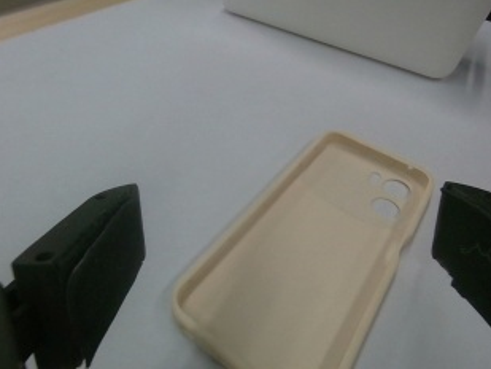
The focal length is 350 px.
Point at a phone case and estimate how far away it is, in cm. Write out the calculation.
Pixel: (307, 250)
Edge pixels: (232, 225), (384, 296)
Size in pixels = sqrt((384 - 232)**2 + (296 - 225)**2) = 168 px
Real size ~ 8.7 cm
Depth = focal length * real size / size in pixels = 350 * 8.7 / 168 = 18.1 cm
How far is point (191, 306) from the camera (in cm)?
16.3
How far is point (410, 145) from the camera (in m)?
0.27
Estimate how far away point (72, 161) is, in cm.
22.1
